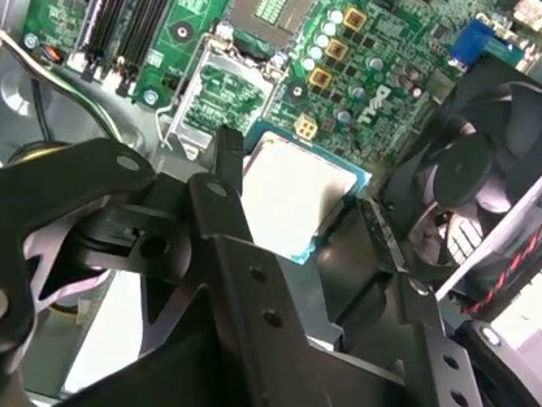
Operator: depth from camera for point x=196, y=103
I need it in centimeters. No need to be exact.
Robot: 31 centimeters
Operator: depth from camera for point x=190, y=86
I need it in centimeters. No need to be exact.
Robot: 29 centimeters
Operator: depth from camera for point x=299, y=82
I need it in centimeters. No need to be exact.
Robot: 31 centimeters
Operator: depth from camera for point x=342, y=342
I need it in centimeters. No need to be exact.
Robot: 13 centimeters
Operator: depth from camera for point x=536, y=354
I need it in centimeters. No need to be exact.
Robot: 34 centimeters
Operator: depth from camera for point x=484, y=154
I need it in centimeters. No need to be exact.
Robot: 22 centimeters
